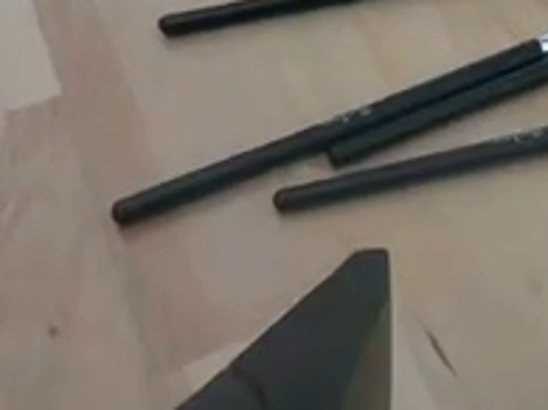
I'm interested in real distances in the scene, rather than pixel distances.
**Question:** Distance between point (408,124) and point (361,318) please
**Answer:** 12.8 cm

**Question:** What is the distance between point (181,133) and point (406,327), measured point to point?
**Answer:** 7.1 cm

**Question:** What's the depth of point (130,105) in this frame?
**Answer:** 22.1 cm

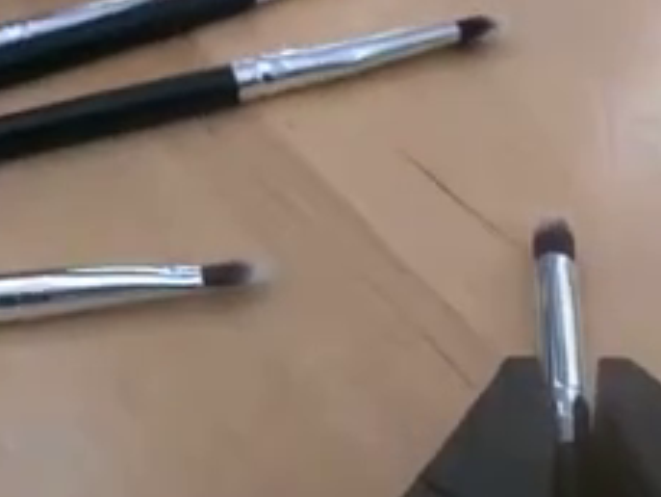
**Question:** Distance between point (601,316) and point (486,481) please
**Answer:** 5.3 cm

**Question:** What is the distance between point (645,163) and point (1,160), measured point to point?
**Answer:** 9.7 cm

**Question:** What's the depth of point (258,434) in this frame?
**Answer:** 11.0 cm

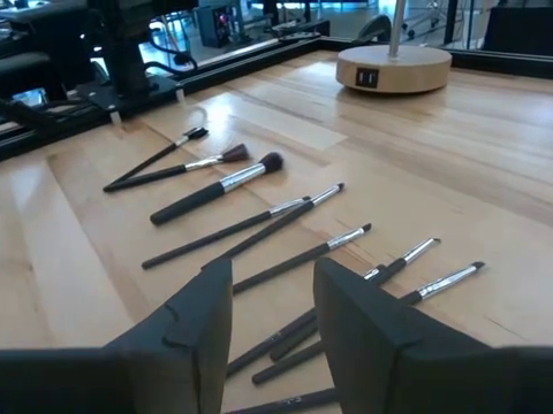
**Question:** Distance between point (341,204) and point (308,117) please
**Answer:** 18.7 cm

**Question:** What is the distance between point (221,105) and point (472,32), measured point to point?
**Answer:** 330.5 cm

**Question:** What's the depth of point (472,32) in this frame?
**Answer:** 312.2 cm

